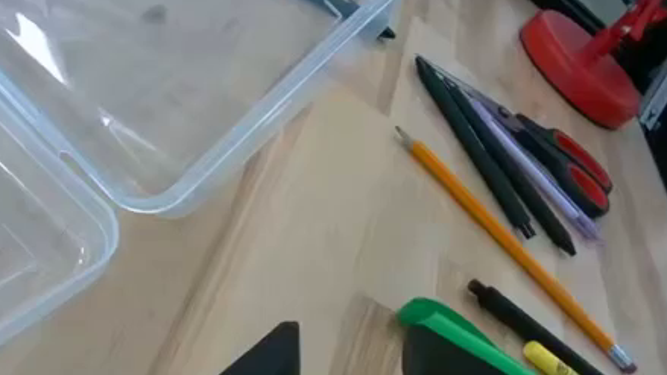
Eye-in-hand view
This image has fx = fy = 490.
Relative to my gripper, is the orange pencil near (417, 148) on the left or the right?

right

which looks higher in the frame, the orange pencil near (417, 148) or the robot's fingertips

The orange pencil near (417, 148).

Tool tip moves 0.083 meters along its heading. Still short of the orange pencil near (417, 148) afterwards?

Yes.

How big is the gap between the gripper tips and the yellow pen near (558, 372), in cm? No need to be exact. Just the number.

18

